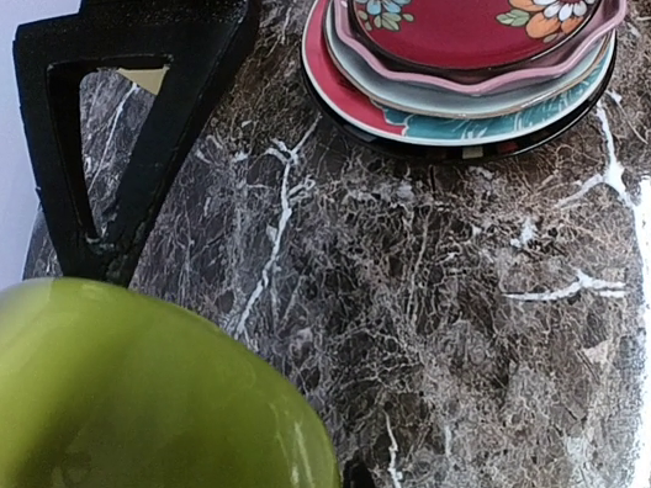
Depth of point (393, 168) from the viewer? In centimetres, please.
Roughly 27.0cm from the viewpoint.
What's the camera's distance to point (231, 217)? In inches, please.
About 12.3in.
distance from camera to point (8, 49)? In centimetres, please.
41.1cm from the camera.
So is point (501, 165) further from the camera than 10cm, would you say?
yes
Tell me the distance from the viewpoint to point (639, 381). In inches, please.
I'd say 7.0in.
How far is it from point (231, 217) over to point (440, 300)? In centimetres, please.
The distance is about 16.5cm.
